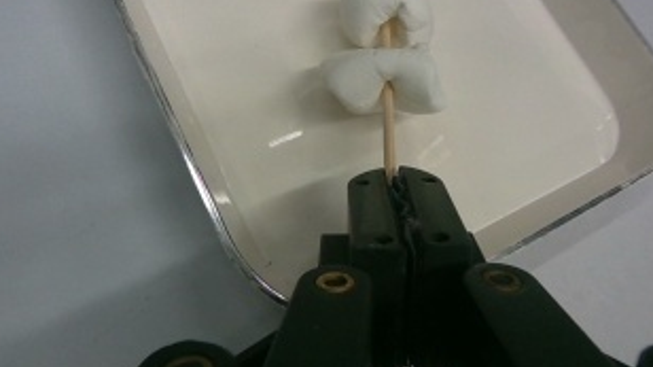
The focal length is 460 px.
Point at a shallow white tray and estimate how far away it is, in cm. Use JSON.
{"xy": [558, 126], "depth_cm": 15.2}
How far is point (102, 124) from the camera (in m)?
0.12
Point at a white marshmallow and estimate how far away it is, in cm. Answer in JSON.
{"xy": [359, 71], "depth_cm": 10.0}
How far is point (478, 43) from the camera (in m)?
0.16
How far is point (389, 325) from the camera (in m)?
0.08
